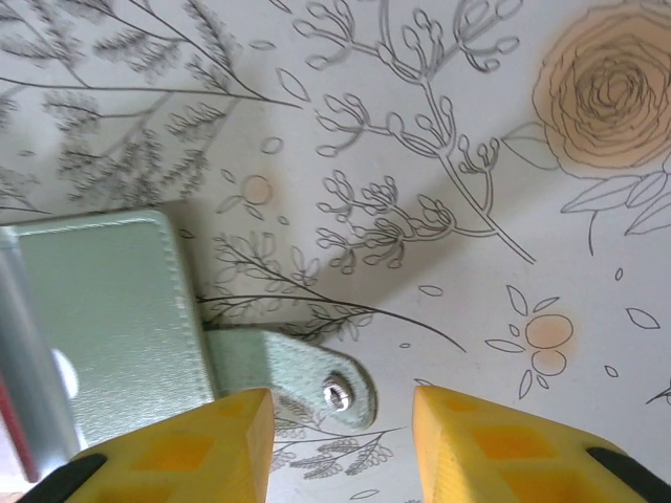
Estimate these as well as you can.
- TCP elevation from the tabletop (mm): 36
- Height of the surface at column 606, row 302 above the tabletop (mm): 0
